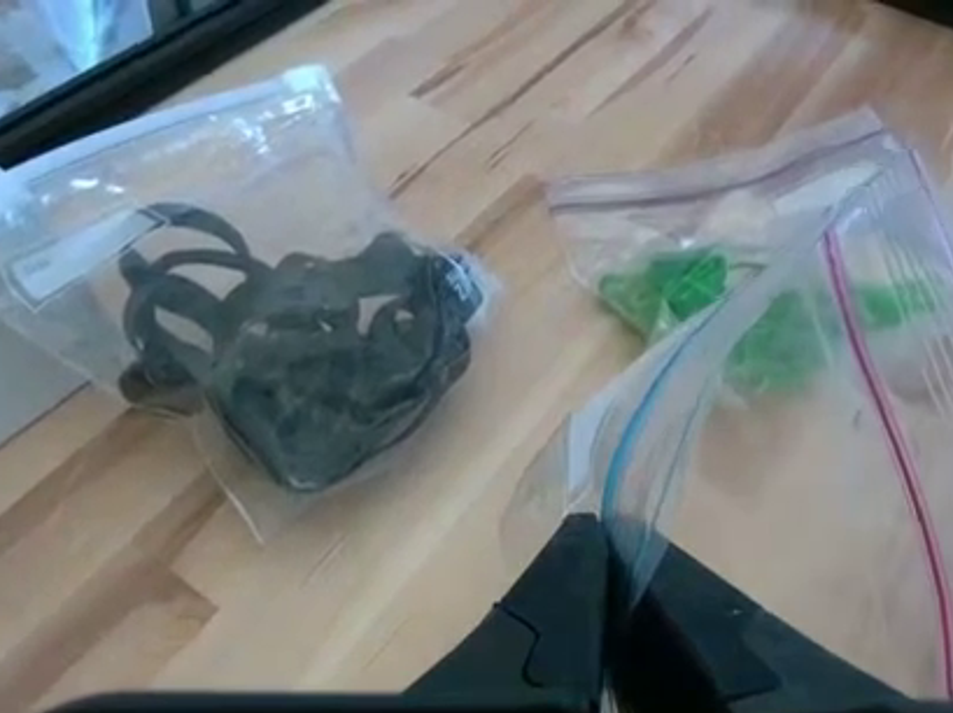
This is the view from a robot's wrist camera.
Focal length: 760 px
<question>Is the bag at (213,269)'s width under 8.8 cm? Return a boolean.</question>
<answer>False</answer>
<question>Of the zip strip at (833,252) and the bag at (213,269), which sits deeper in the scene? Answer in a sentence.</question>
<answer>The zip strip is the more distant one.</answer>
